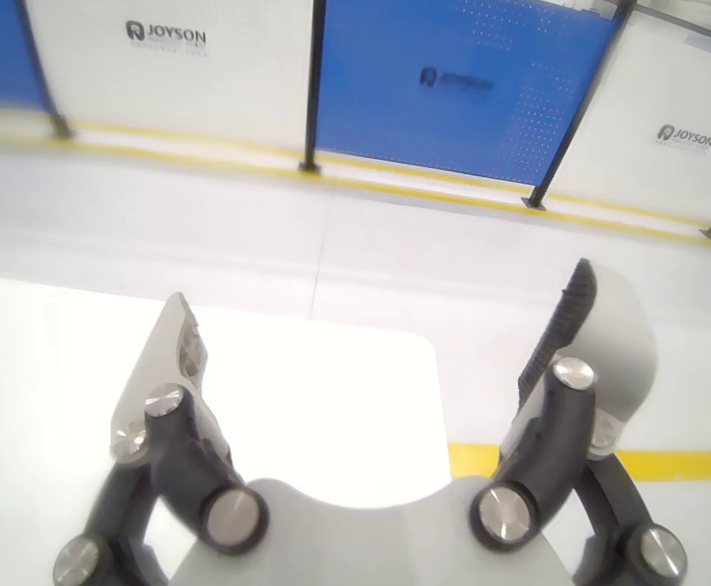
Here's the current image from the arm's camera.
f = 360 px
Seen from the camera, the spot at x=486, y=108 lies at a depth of 1.87 m.
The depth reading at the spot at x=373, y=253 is 1.62 m.
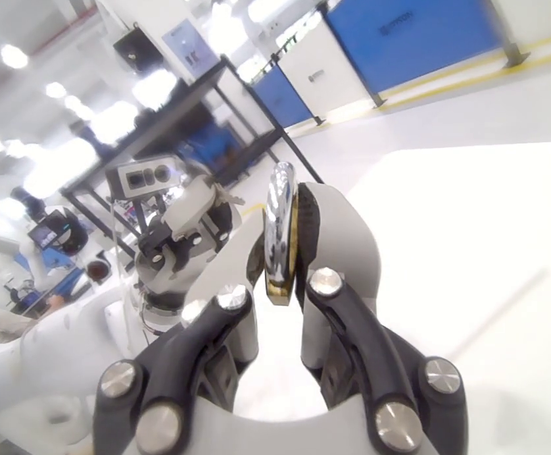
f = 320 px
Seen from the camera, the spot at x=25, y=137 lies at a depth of 4.85 m.
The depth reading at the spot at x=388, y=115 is 2.78 m.
